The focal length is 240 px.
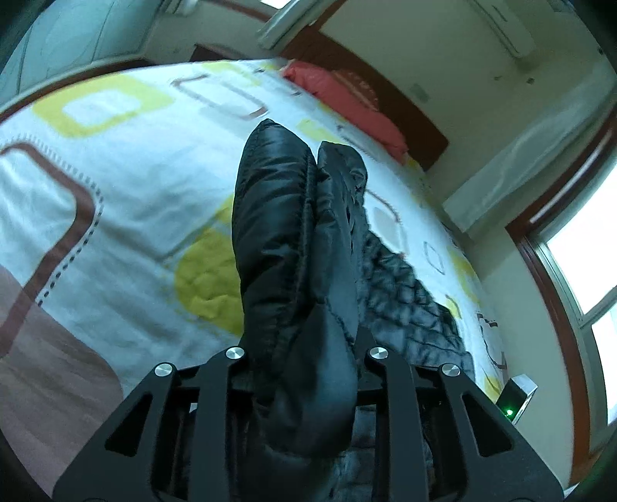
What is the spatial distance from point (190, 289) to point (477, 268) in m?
1.21

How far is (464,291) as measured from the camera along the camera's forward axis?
700 millimetres

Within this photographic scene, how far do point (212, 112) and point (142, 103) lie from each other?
0.506 feet

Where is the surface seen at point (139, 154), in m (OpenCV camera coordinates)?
(-0.221, -0.127, 0.235)

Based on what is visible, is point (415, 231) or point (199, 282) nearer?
point (199, 282)

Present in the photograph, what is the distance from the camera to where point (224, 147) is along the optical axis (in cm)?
35.4

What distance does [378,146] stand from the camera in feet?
3.73

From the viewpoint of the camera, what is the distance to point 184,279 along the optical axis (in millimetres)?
204

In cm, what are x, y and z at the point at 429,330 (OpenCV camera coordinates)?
(20.5, 13.3, 34.3)

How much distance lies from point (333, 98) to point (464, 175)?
3.417 ft

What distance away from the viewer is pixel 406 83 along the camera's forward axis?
1.36 m

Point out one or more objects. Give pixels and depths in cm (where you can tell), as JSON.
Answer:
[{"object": "jacket", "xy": [292, 231], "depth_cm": 10.1}, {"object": "white bedspread", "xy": [115, 185], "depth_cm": 19.4}, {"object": "green light", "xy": [509, 412]}]

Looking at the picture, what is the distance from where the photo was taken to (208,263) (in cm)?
22.9

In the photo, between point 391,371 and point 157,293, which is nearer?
point 391,371

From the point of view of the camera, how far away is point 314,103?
0.97 meters

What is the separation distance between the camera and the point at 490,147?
1.19m

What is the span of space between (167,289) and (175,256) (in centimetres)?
3.6

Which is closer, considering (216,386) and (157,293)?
(216,386)
